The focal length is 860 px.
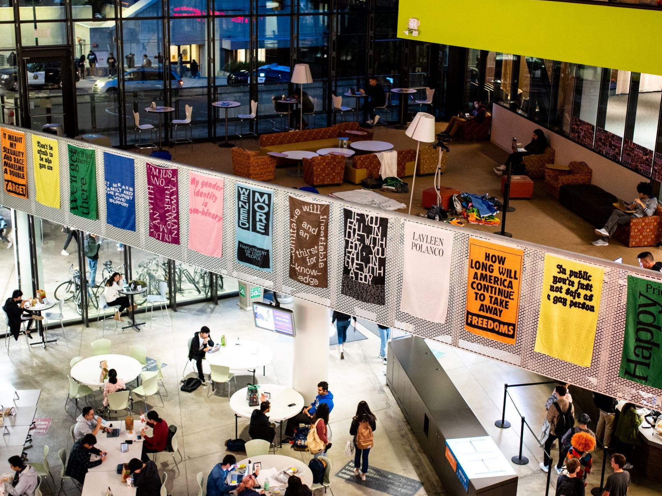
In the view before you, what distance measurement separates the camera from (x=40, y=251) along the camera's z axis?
758 inches

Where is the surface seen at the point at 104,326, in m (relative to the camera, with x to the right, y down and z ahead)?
(-5.27, 1.82, 19.89)

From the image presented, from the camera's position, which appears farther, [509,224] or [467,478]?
[509,224]

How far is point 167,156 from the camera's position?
61.1ft

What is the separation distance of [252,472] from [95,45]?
434 inches

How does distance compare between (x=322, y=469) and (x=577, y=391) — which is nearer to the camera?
(x=322, y=469)

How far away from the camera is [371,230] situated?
38.4 feet

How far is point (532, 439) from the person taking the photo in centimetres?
1561

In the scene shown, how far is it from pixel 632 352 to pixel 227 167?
39.5ft

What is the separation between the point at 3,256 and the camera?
1903cm

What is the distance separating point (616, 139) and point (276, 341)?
8.41m

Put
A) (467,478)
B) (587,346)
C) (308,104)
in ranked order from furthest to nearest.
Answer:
(308,104), (467,478), (587,346)

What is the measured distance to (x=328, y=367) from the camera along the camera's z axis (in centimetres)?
1731

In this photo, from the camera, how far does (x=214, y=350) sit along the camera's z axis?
17017 mm

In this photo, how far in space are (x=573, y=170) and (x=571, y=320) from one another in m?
8.54

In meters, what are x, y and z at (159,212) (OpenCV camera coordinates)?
(-2.80, -0.59, 13.87)

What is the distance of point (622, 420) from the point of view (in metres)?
14.2

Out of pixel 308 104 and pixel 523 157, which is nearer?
pixel 523 157

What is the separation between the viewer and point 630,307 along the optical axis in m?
9.99

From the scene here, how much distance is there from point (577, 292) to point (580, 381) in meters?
1.13

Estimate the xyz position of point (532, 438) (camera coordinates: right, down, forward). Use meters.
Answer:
(3.65, 3.45, 15.66)

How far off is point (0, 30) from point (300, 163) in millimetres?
7293

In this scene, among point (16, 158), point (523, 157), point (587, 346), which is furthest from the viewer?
point (523, 157)
